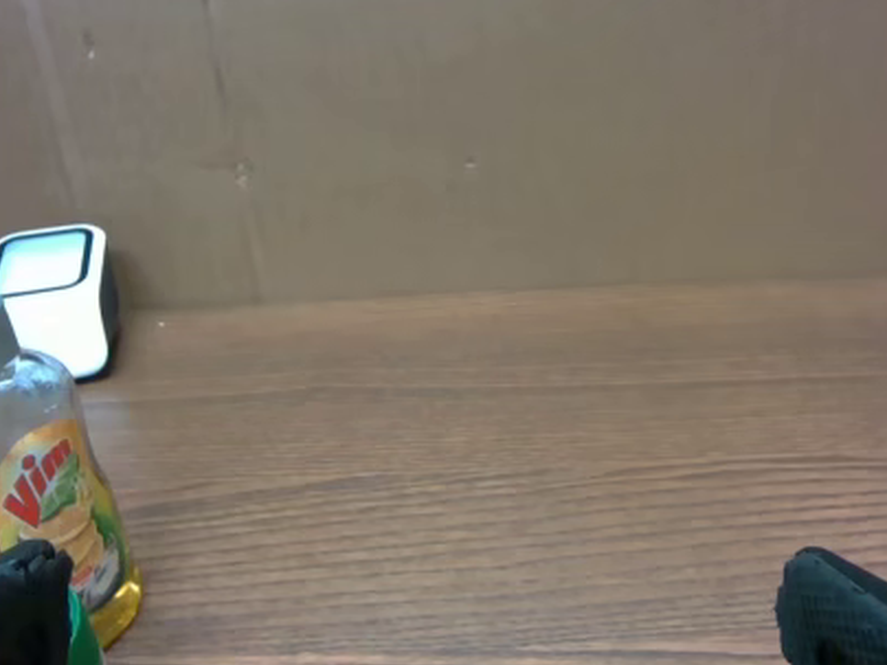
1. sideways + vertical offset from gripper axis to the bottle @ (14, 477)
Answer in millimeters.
159 mm left / 91 mm down
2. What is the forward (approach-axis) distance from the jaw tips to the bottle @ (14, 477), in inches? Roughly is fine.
6 in
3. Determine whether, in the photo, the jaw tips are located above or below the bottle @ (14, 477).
below
